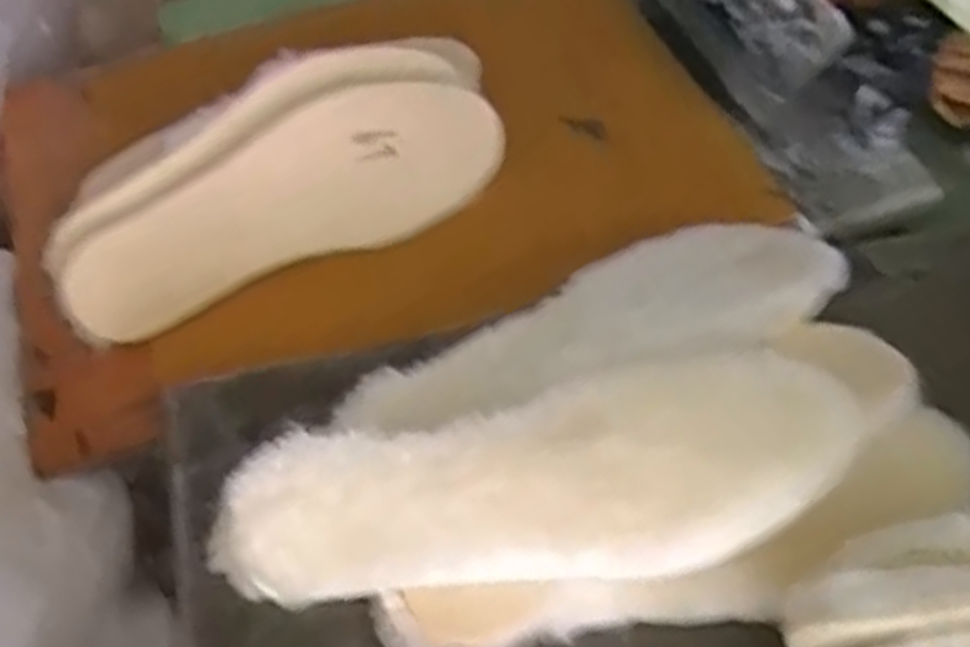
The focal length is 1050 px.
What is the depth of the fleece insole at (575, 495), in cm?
48.5
